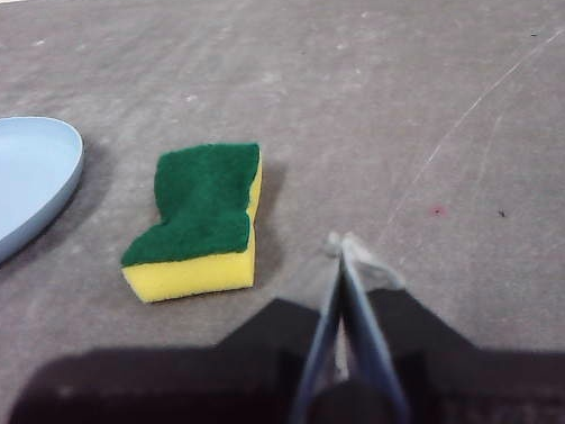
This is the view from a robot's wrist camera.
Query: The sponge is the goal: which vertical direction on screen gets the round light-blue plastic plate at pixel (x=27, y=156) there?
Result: down
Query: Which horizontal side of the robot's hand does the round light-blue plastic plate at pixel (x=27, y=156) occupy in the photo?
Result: left
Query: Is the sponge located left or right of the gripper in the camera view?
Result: left
